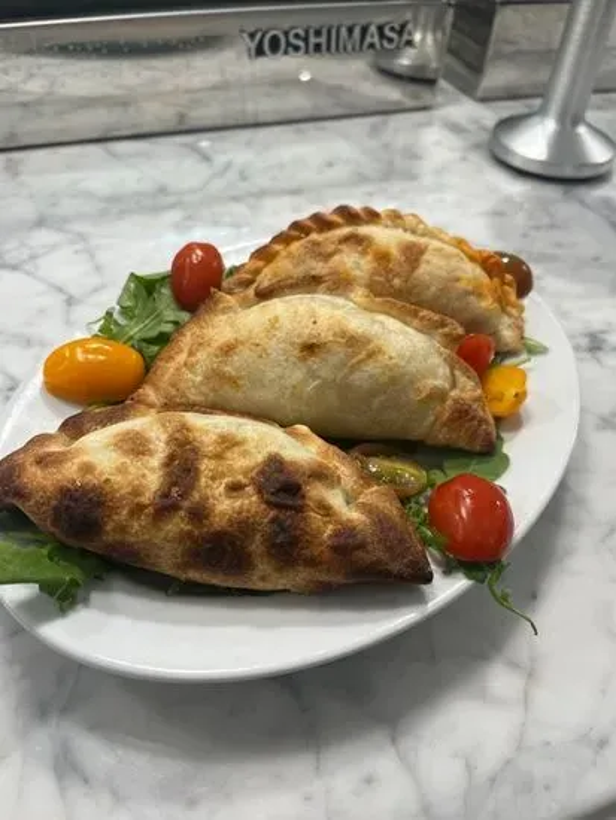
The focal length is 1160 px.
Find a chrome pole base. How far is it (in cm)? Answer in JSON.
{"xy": [552, 146], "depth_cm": 64.2}
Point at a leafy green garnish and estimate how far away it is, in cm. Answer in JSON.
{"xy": [143, 315], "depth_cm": 44.6}
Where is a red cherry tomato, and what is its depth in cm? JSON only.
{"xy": [472, 518], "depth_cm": 34.9}
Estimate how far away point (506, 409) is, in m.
0.400
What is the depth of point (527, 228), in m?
0.596
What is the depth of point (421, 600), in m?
0.341
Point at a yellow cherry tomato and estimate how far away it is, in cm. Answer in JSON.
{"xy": [93, 370], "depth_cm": 39.8}
